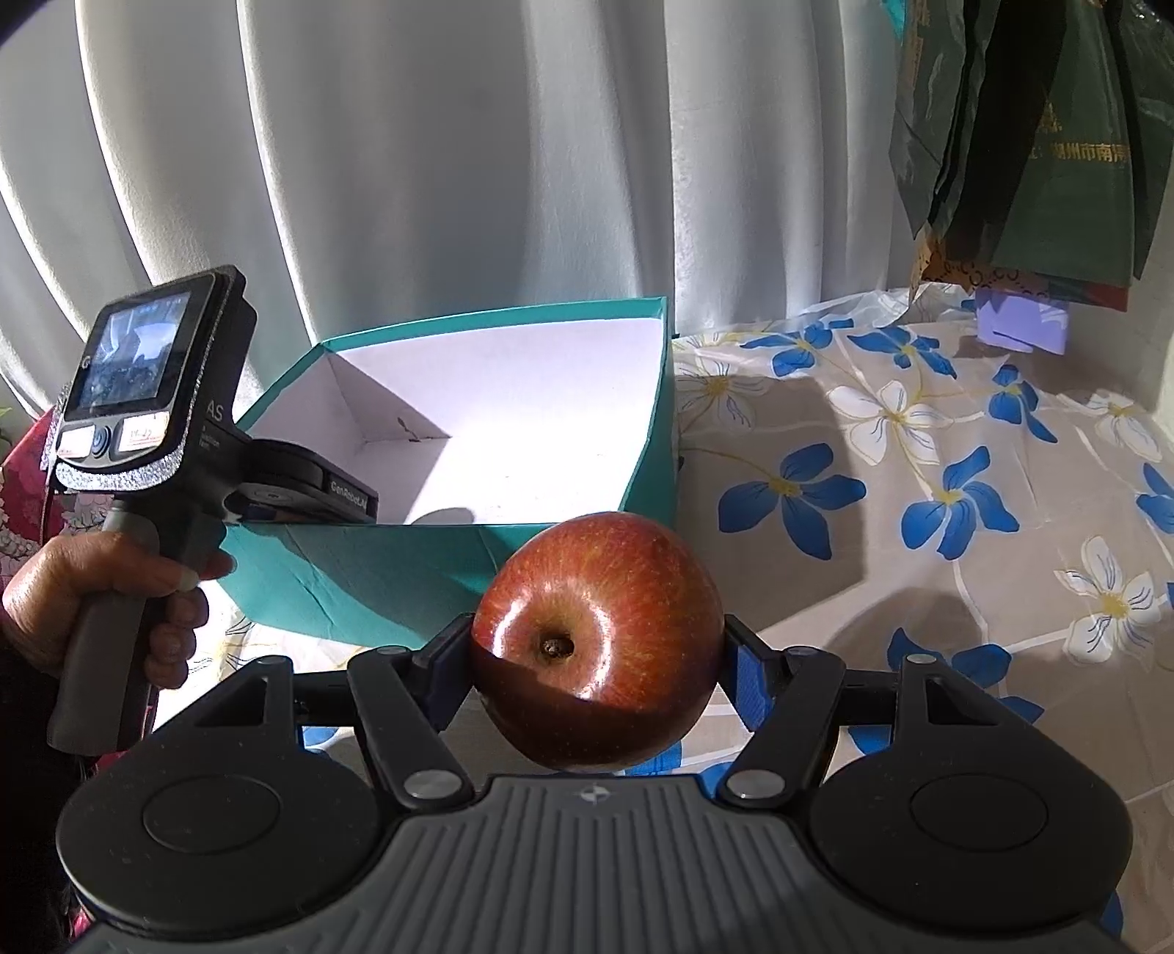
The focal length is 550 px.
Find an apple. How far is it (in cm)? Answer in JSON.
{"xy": [596, 645], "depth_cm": 10.7}
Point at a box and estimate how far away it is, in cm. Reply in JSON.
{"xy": [456, 579], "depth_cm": 22.4}
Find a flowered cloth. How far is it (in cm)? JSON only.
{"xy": [954, 513], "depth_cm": 29.0}
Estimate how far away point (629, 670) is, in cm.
10.4
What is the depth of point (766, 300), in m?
0.500
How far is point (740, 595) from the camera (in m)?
0.286
